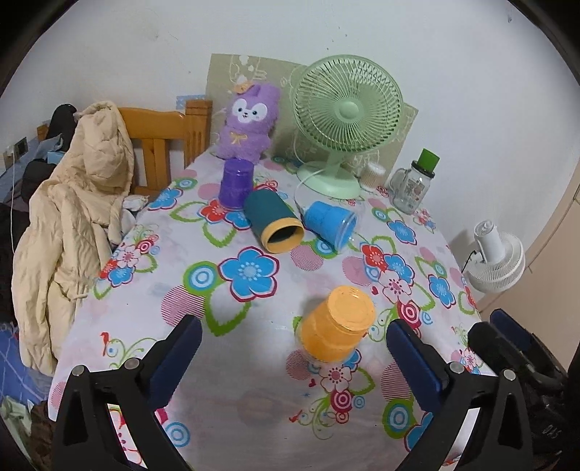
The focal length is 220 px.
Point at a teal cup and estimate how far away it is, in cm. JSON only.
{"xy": [273, 226], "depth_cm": 30.8}
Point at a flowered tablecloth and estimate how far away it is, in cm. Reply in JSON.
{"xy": [151, 290], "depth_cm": 24.7}
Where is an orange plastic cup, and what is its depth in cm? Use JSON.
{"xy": [337, 332], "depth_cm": 19.9}
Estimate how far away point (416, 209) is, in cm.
61.2
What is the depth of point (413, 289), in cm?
36.1
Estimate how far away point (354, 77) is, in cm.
29.7
